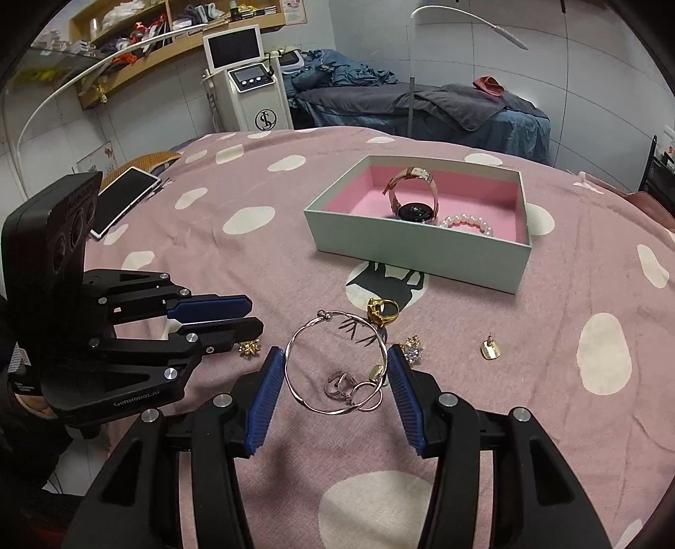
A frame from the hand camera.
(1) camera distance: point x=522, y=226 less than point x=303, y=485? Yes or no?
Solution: No
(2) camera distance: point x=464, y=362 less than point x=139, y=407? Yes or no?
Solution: No
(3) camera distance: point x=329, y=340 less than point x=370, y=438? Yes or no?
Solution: No
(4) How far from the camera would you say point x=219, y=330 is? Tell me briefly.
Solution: Approximately 14.0 cm.
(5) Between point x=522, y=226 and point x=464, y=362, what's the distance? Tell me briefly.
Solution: I'd say 13.2 cm.
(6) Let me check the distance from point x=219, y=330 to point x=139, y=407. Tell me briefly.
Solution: About 6.9 cm.
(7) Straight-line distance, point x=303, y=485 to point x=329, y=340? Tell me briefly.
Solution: approx 10.3 cm
